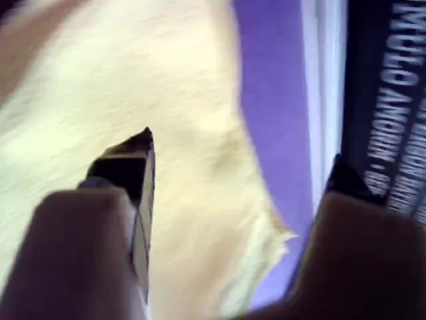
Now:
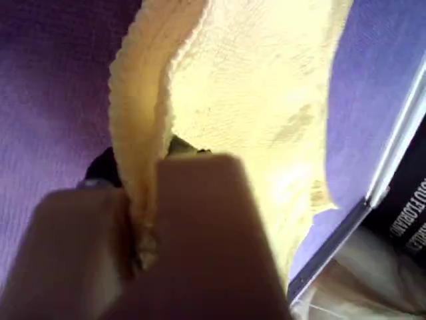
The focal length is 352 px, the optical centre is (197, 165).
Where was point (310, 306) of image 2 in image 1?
out of view
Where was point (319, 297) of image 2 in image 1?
out of view
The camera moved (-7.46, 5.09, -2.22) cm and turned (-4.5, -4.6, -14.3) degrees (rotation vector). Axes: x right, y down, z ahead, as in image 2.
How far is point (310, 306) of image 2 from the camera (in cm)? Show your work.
In image 1: out of view, so can't triangulate
Depth by eye ≈ 83.3 cm
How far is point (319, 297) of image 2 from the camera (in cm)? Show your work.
In image 1: out of view, so can't triangulate
Depth by eye ≈ 82.4 cm
